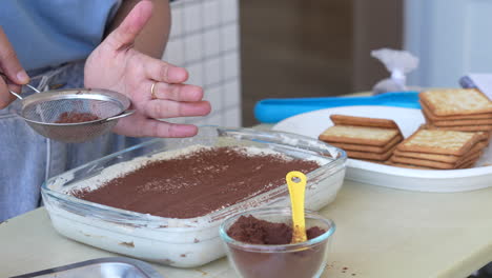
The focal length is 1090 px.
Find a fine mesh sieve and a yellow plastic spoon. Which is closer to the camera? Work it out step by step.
Fine mesh sieve: pixel (73, 104), depth ≈ 118.8 cm
Yellow plastic spoon: pixel (298, 204), depth ≈ 95.4 cm
Depths: 95.4 < 118.8
Closer to the camera: yellow plastic spoon
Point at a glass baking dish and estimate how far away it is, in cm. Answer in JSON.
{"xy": [192, 230], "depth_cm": 98.0}
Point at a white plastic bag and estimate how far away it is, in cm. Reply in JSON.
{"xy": [394, 68], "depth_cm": 154.5}
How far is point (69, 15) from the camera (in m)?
1.31
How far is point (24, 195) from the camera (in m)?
1.33
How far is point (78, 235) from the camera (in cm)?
104.8
